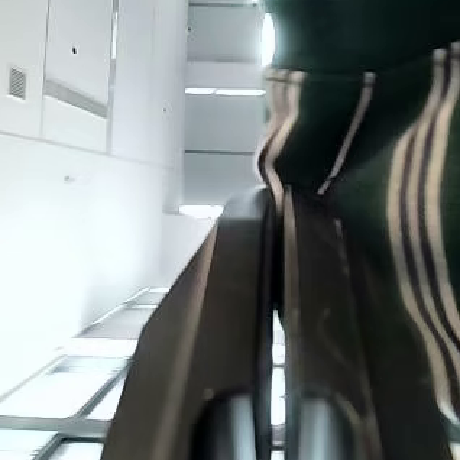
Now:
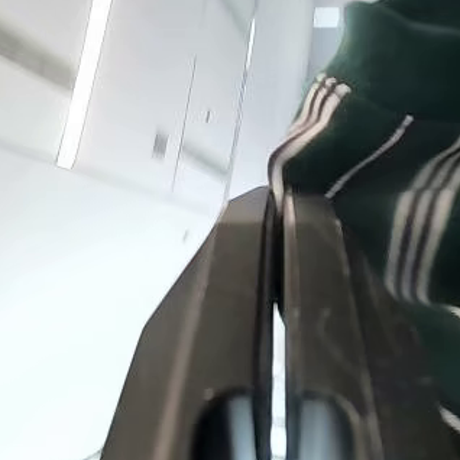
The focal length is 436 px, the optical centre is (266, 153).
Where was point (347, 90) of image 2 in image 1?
moved
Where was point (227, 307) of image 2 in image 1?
on the gripper
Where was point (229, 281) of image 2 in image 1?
on the gripper
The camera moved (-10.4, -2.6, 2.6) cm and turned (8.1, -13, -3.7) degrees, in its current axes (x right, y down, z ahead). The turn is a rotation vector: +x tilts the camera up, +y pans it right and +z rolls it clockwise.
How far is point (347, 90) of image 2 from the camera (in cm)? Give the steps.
In image 1: it moved, so can't triangulate
Depth ≈ 9.1 cm
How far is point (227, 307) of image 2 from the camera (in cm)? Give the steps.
In image 1: it moves with the camera, so can't triangulate
Depth ≈ 5.9 cm
